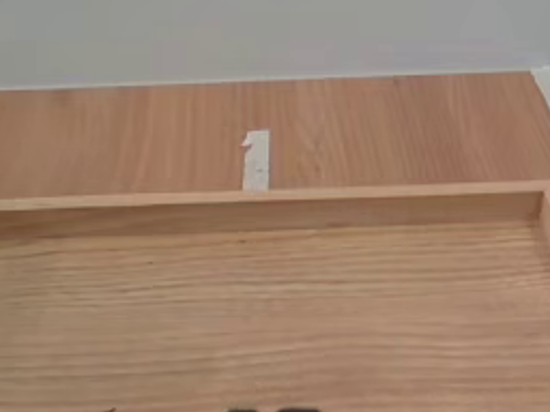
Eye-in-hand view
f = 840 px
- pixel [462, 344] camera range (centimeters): 28.9
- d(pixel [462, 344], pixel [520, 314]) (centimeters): 2.7
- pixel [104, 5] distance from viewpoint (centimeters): 46.6
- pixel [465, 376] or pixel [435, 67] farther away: pixel [435, 67]
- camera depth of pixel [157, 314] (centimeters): 31.4
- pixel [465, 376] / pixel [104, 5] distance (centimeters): 29.6
